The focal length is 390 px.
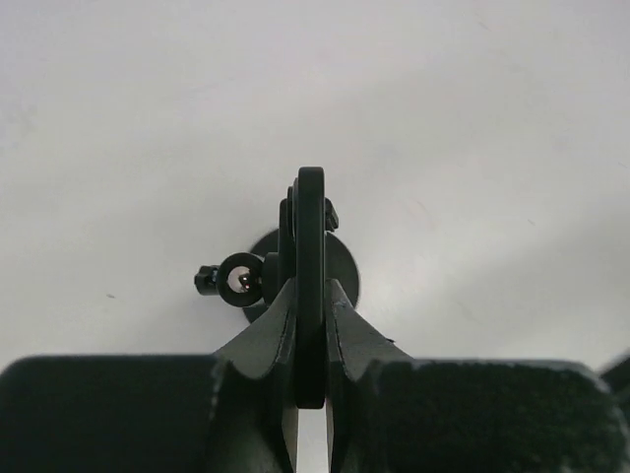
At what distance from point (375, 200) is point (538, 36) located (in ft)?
0.963

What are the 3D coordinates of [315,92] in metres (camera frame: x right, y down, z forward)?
(-0.002, -0.160, 0.410)

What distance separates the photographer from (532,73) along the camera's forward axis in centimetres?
44.2

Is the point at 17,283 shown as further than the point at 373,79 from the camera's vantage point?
No

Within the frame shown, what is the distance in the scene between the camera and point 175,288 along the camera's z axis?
0.356 meters

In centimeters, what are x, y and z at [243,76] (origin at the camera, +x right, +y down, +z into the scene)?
(-7.8, -17.5, 40.6)

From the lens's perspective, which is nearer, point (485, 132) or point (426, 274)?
point (426, 274)

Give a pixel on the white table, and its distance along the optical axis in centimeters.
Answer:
(472, 118), 42.2 centimeters

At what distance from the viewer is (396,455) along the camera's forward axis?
3.0 cm

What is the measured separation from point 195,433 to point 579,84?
1.827 feet

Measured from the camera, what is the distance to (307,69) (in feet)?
1.362

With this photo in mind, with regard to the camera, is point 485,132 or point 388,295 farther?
point 485,132

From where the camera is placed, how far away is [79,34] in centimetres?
39.8

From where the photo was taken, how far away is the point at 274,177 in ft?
1.268

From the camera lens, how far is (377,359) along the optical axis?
0.244 ft

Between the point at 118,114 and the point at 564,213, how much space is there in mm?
475

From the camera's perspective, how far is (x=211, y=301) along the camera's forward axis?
35.7 cm

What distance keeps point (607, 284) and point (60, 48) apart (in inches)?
24.28

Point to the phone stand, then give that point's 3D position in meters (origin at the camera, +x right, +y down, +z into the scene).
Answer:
(344, 268), at (0.024, 0.024, 0.357)
